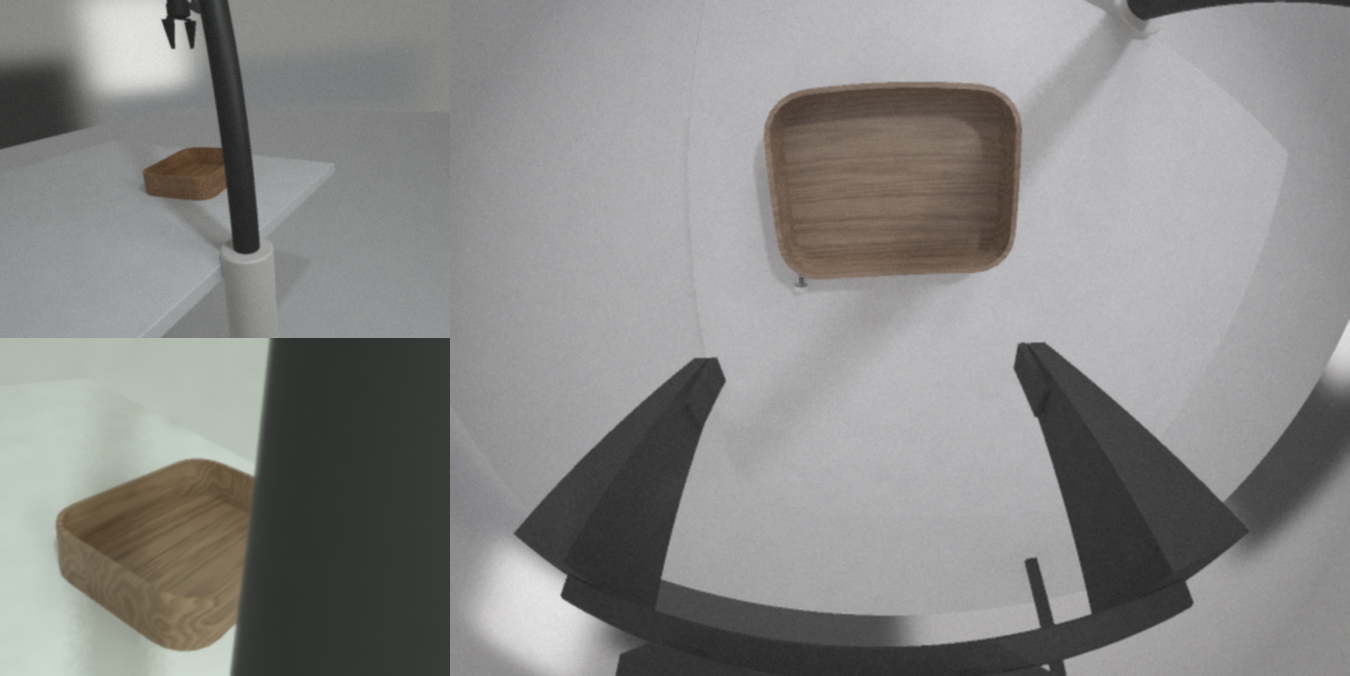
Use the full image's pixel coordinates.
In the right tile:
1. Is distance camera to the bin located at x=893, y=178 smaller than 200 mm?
no
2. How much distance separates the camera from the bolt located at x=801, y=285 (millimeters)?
449 mm
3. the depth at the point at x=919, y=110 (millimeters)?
348 mm
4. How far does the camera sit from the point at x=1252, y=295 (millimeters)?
1198 mm
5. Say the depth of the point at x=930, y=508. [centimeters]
77.9 cm
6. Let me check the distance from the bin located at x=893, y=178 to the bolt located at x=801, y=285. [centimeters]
18.1 cm
